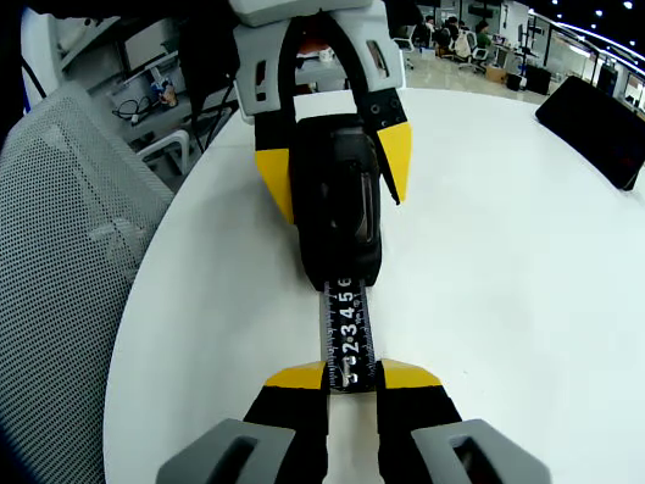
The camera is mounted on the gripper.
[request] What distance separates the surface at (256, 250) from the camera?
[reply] 0.185 metres.
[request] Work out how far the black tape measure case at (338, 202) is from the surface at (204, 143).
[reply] 1.204 metres.
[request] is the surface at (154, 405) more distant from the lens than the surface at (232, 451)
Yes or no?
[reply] Yes.
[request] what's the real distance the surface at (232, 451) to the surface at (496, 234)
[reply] 0.205 metres.
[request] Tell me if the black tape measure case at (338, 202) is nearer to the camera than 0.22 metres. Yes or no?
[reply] Yes.
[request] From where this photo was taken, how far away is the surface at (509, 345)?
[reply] 0.112 metres.
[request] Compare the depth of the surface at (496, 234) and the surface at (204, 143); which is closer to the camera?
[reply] The surface at (496, 234).
